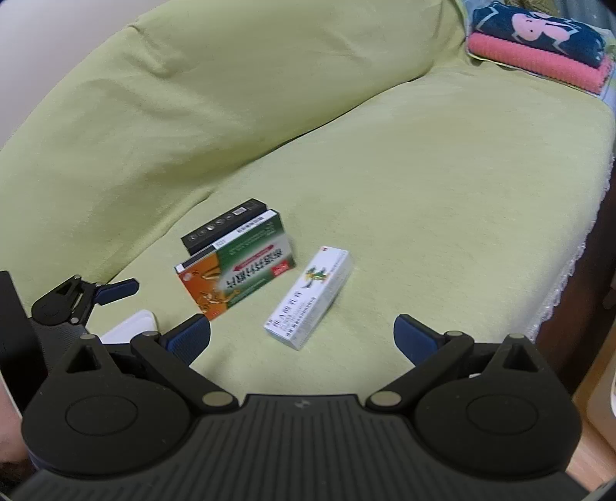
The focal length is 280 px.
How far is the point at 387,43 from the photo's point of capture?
61.3cm

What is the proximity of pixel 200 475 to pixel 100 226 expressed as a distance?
25.67 inches

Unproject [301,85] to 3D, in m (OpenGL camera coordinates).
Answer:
(-0.002, 0.379, -0.595)

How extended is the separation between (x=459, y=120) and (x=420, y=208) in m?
0.267

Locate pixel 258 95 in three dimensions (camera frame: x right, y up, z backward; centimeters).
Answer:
(-9.8, 34.0, -57.5)

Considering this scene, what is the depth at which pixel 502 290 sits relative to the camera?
24.9cm

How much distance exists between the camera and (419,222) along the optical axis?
344 mm

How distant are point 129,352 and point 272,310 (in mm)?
272

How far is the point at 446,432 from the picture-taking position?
43 mm

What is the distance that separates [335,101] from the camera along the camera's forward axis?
645 mm

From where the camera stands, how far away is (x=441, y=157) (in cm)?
41.1

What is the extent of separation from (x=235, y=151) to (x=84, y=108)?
37.6 centimetres

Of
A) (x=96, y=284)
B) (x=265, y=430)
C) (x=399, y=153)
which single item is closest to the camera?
(x=265, y=430)

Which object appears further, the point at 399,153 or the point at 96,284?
the point at 399,153

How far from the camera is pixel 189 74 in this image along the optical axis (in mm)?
497

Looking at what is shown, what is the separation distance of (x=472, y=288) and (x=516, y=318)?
6.6cm

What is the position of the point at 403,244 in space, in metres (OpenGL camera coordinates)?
(0.122, 0.005, -0.334)

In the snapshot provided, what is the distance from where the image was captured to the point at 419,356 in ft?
0.335

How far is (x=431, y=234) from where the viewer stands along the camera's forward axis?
12.78 inches

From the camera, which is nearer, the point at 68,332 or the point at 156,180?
the point at 68,332

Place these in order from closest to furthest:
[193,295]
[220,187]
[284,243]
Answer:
[193,295] → [284,243] → [220,187]

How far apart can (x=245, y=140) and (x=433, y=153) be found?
1.351ft

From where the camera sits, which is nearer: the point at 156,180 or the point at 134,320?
the point at 134,320
